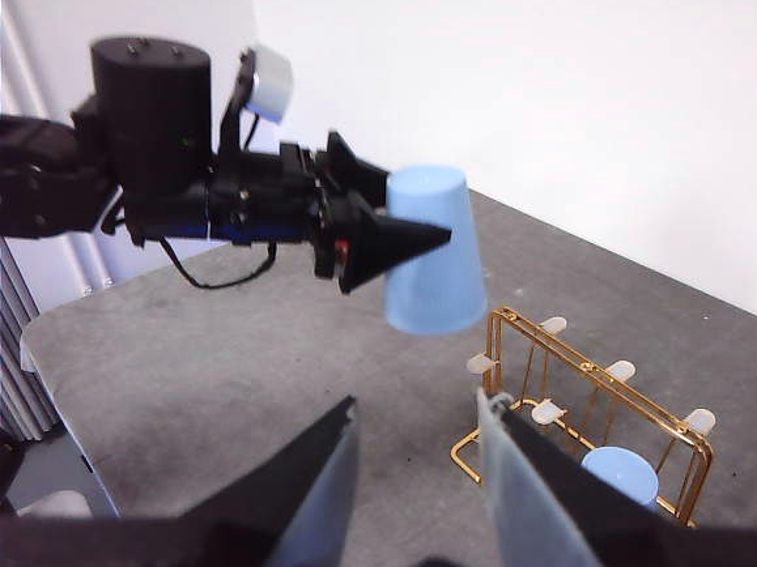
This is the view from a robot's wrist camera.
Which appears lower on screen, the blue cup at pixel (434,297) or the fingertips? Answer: the fingertips
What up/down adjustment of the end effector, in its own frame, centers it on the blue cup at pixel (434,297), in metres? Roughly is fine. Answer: 0.08 down
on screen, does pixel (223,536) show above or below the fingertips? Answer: below
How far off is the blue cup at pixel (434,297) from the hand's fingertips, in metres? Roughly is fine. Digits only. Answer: 0.31
